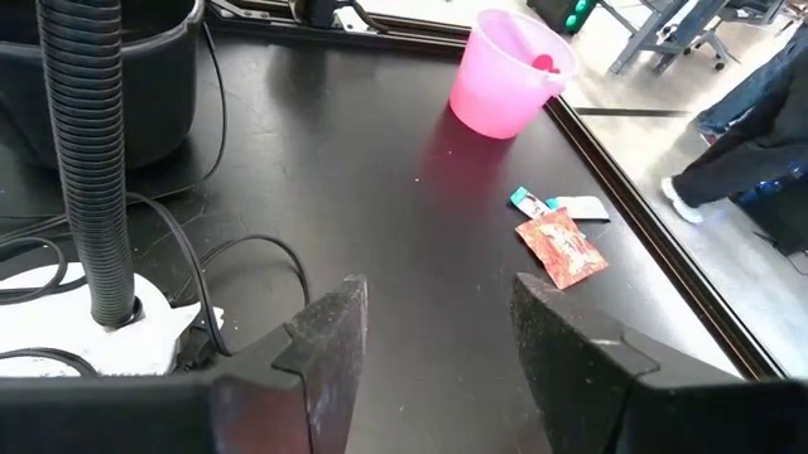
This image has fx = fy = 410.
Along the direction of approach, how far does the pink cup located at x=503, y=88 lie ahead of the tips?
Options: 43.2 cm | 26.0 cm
43.2 cm
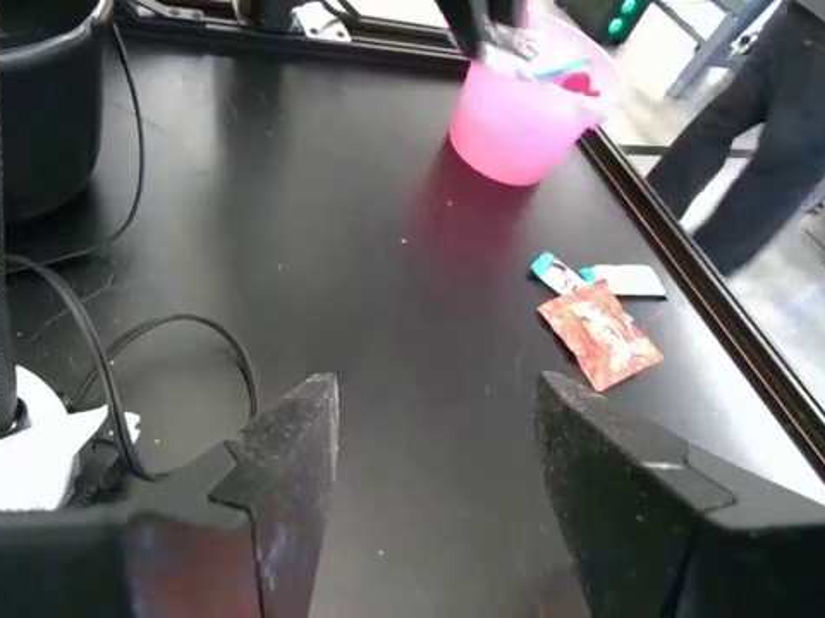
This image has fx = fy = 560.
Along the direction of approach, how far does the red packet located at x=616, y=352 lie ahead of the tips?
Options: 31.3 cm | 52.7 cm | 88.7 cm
31.3 cm
